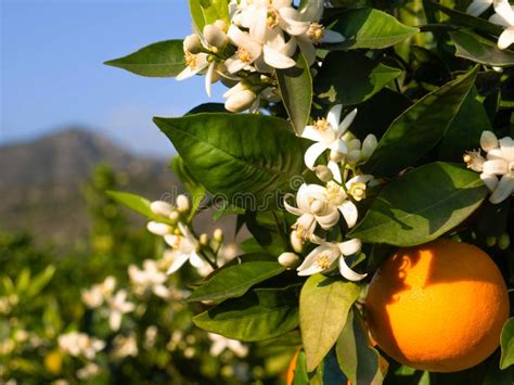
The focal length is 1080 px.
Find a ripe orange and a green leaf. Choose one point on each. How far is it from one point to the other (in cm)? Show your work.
Ripe orange: pixel (438, 306), depth: about 59.0 cm
Green leaf: pixel (238, 155), depth: about 56.7 cm
Difference across the image: about 13.6 cm
Depth difference = 59.0 - 56.7 = 2.3 cm
Straight-line distance = sqrt(difference across the image^2 + depth difference^2) = sqrt(13.6^2 + 2.3^2) = 13.8 cm
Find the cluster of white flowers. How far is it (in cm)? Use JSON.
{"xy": [331, 195], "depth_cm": 57.0}
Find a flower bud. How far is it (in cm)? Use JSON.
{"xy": [240, 101], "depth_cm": 60.1}
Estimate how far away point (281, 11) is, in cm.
57.0
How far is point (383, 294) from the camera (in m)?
0.608
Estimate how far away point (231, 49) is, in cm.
59.7
